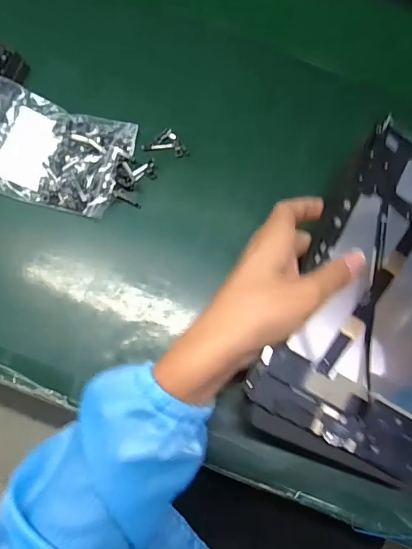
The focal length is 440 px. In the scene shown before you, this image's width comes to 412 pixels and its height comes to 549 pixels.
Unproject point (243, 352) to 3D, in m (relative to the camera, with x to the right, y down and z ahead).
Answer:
(0.025, 0.050, 0.272)

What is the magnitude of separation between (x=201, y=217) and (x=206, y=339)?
0.166 m

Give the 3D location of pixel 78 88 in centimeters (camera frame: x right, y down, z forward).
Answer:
(-11.9, -17.6, 45.6)

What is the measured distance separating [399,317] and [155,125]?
306 millimetres

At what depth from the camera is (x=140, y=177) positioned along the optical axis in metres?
0.421

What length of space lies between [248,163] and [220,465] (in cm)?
27.4

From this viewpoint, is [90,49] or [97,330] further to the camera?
[90,49]

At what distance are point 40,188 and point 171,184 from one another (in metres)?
0.115

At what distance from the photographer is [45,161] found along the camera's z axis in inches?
16.82

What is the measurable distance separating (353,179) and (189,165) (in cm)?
16.3

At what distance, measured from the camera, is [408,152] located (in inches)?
13.44

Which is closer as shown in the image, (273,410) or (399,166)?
(273,410)

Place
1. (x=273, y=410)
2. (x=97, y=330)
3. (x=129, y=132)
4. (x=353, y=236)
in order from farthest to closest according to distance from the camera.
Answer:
(x=129, y=132) > (x=97, y=330) > (x=353, y=236) > (x=273, y=410)

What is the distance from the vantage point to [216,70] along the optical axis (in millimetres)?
491

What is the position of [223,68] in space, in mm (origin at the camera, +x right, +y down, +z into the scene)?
(23, -219, 496)

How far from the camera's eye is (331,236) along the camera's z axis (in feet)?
1.038

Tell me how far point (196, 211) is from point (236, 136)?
8.5cm

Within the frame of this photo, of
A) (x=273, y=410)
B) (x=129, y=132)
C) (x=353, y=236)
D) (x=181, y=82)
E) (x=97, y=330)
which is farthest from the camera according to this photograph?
(x=181, y=82)

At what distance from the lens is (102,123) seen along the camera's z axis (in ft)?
1.426

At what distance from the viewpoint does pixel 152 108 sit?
450 mm

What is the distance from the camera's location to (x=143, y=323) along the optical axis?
385 mm

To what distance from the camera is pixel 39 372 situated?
378mm

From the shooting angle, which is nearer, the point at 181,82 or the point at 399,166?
the point at 399,166
